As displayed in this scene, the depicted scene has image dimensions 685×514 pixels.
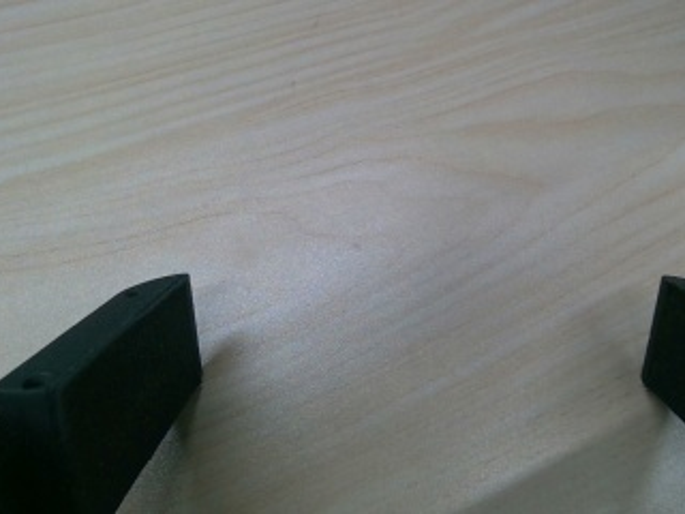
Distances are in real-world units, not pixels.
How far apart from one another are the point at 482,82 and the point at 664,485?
5.70 inches

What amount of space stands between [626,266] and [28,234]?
0.19 metres

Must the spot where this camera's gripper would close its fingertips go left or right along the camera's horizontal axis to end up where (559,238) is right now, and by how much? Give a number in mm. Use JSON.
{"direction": "right", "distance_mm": 52}

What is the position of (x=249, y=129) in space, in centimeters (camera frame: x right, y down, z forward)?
(-3.3, -4.6, 17.2)

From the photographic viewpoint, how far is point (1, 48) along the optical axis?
0.20 meters

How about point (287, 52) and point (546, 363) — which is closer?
point (546, 363)

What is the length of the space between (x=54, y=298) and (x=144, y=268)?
26 mm

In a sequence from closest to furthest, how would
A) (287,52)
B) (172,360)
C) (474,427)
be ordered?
1. (172,360)
2. (474,427)
3. (287,52)

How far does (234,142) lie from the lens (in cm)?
16.9

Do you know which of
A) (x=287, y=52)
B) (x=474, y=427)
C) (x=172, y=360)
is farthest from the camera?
(x=287, y=52)

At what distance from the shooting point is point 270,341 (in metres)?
0.14

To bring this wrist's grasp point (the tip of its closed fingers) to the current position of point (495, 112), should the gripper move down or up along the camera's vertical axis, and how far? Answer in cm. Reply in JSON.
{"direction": "up", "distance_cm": 6.1}

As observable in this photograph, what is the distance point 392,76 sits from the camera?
0.592ft

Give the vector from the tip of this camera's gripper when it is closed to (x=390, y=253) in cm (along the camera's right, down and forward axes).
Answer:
(-0.3, -0.8, 3.5)

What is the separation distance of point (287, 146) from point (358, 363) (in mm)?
82

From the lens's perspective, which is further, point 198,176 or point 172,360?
point 198,176

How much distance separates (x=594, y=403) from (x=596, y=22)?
160mm

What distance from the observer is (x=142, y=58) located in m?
0.19

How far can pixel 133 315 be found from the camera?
0.254 ft

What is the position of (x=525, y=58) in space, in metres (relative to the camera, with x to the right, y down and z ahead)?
(0.074, -0.080, 0.181)

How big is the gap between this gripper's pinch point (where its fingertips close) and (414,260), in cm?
3.4

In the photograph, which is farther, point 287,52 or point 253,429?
point 287,52

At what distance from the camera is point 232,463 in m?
0.12

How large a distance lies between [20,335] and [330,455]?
9.5 cm

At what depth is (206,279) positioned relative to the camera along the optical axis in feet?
0.47

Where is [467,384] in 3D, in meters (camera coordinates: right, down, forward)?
(0.035, 0.035, 0.126)

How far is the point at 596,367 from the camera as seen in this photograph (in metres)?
0.13
